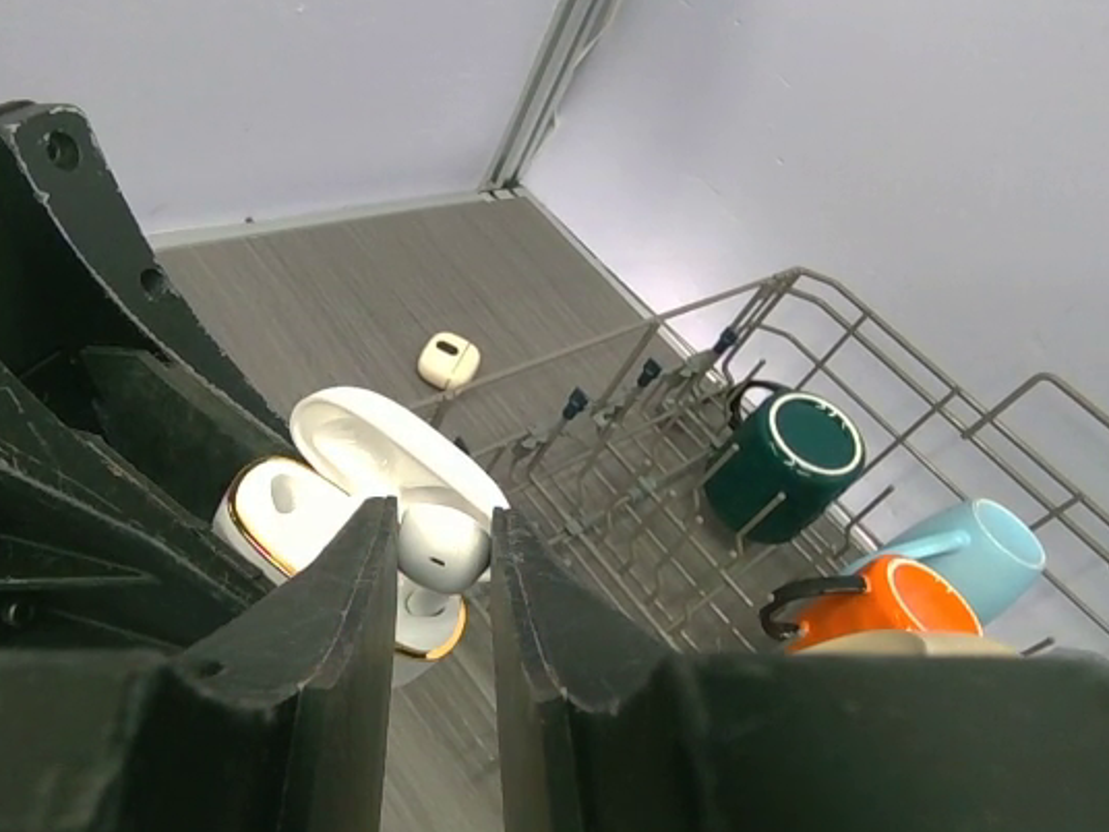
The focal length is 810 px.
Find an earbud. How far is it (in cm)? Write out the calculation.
Pixel: (441, 543)
Endpoints: (435, 590), (451, 508)
Span in pixels = √((451 − 435)² + (590 − 508)²) = 84 px
Real span ≈ 1.5 cm
Distance from the camera = focal length × real span / span in pixels = 810 × 1.5 / 84 = 14.5 cm
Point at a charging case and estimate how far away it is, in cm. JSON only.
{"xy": [367, 450], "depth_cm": 16.0}
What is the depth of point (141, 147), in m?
0.64
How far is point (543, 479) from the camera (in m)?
0.60
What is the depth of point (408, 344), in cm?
66.4
